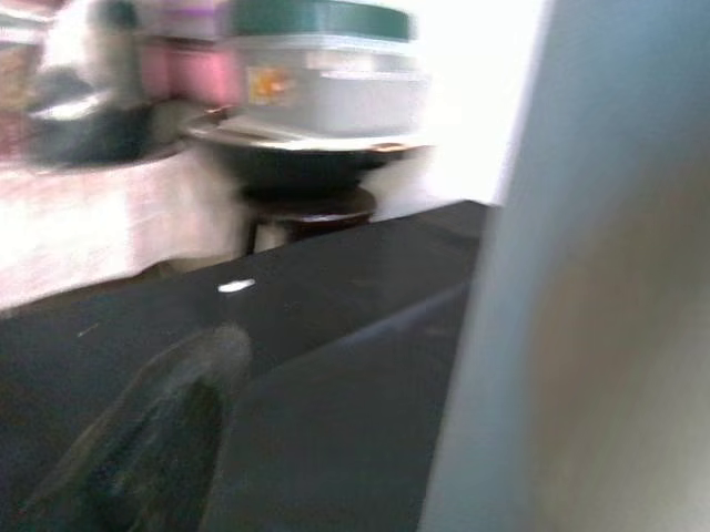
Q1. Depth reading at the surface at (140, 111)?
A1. That's 82.0 cm.

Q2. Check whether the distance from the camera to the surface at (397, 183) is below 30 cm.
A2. no

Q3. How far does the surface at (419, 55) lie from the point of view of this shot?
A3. Somewhere near 78.2 cm.

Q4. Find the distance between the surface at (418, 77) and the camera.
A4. Approximately 79.5 cm.

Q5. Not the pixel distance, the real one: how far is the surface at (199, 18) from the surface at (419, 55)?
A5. approx 41.7 cm

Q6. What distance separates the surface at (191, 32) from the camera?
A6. It's roughly 84.8 cm from the lens.

